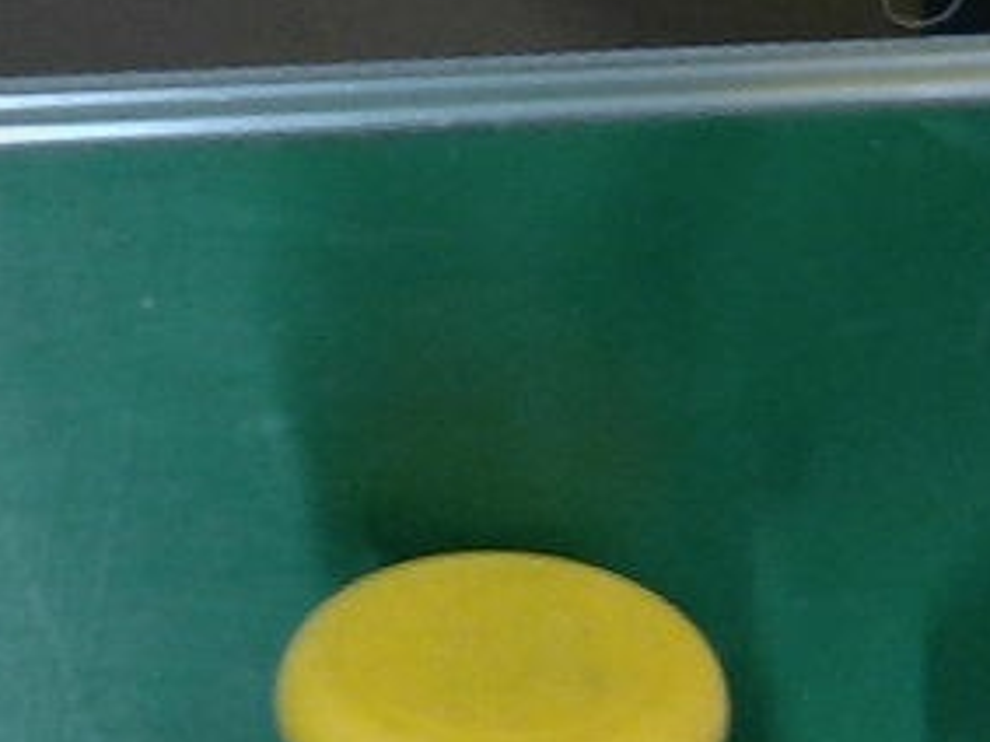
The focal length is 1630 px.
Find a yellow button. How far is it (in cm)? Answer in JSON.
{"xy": [498, 701], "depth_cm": 13.8}
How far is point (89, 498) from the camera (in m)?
0.155
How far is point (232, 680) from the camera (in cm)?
16.2
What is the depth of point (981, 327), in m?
0.151
